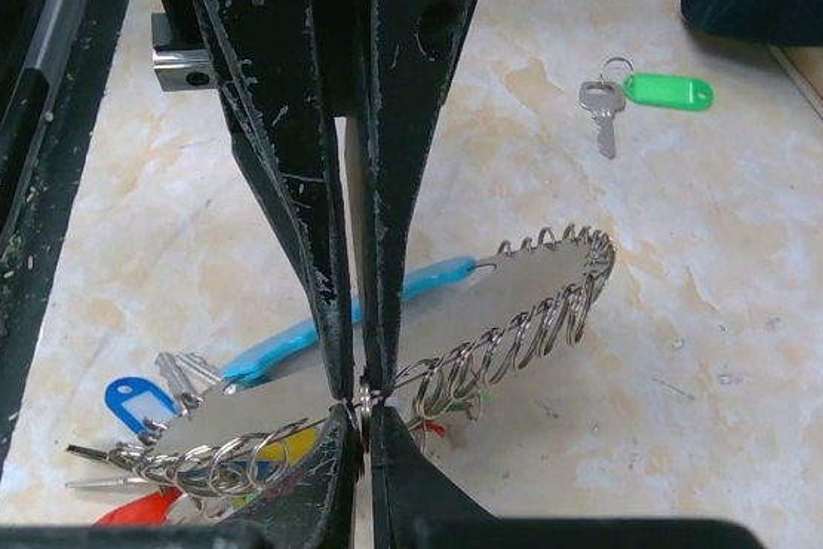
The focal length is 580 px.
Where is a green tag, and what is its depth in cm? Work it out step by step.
Position in the image: (647, 89)
Endpoints: (623, 86), (713, 96)
Size in pixels = √((713 − 623)² + (96 − 86)²) = 91 px
Actual size ≈ 4.9 cm
Depth = focal length × actual size ÷ size in pixels = 580 × 4.9 ÷ 91 = 31.2 cm
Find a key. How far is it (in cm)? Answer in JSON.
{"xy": [601, 97], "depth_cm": 31.8}
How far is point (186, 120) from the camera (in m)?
0.318
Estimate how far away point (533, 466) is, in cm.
23.8
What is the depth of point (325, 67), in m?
0.104
